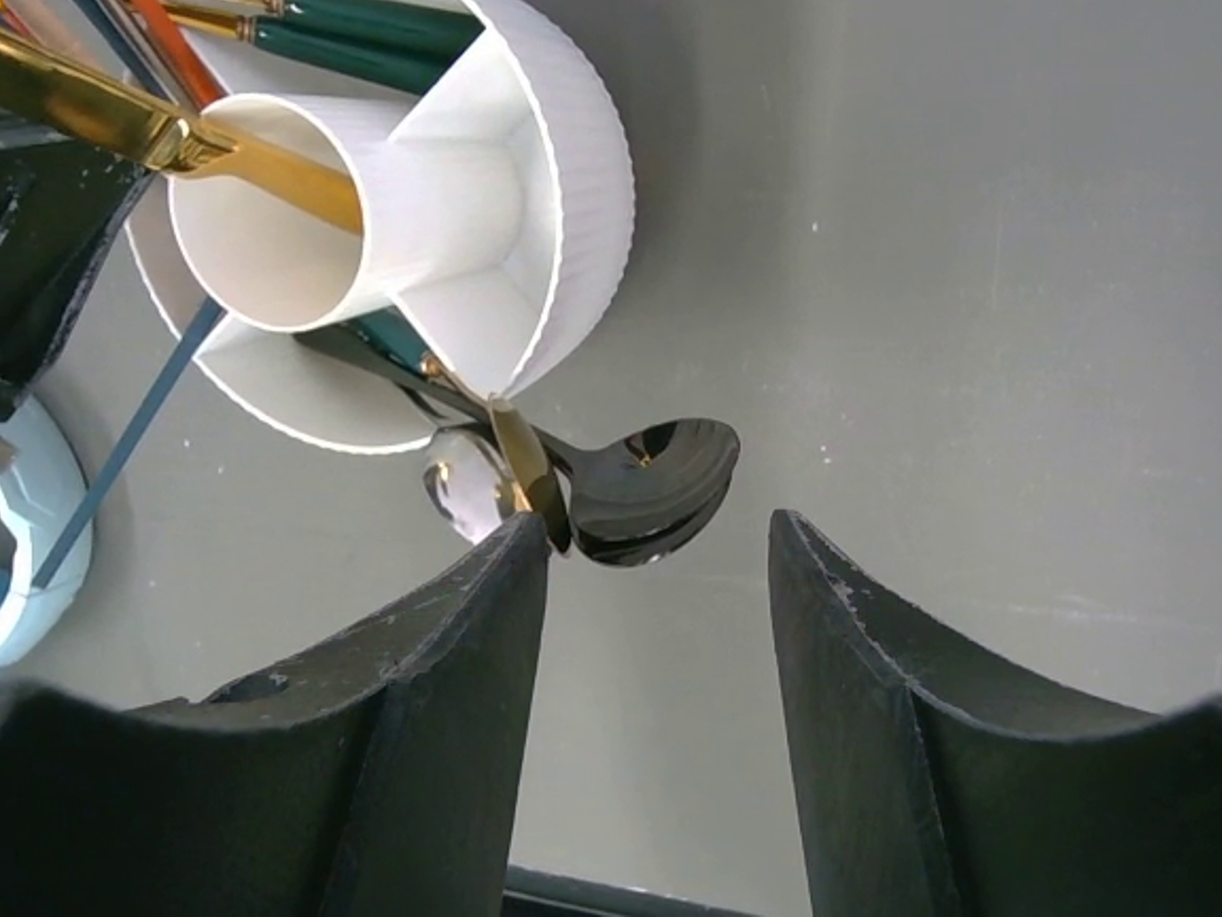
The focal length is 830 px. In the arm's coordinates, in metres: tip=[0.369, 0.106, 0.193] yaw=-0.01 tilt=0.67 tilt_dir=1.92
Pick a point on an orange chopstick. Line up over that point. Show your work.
Orange chopstick: at (164, 35)
Spot straight below the gripper: (786, 357)
Error right in the image ~ -0.161 m
Error up in the image ~ 0.100 m
Image right, in the arm's axes = (cos(yaw), sin(yaw)) = (cos(-0.01), sin(-0.01)) = (1.000, -0.010)
Image up, in the arm's axes = (-sin(yaw), cos(yaw)) = (0.010, 1.000)
Move = error right * image right + error up * image up = -0.161 * (1.000, -0.010) + 0.100 * (0.010, 1.000) = (-0.160, 0.102) m
New position = tip + move = (0.369, 0.106) + (-0.160, 0.102) = (0.209, 0.208) m
Distance to move = sqrt((-0.160)**2 + 0.102**2) = 0.190 m
Lined up already (within 0.02 m)? 0.190 >= 0.02, so no
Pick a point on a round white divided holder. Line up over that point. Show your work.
Round white divided holder: at (495, 183)
Spot straight below the gripper: (786, 357)
Error right in the image ~ -0.089 m
Error up in the image ~ 0.062 m
Image right, in the arm's axes = (cos(yaw), sin(yaw)) = (cos(-0.01), sin(-0.01)) = (1.000, -0.010)
Image up, in the arm's axes = (-sin(yaw), cos(yaw)) = (0.010, 1.000)
Move = error right * image right + error up * image up = -0.089 * (1.000, -0.010) + 0.062 * (0.010, 1.000) = (-0.088, 0.063) m
New position = tip + move = (0.369, 0.106) + (-0.088, 0.063) = (0.281, 0.169) m
Distance to move = sqrt((-0.088)**2 + 0.063**2) = 0.108 m
Lined up already (within 0.02 m)? 0.108 >= 0.02, so no
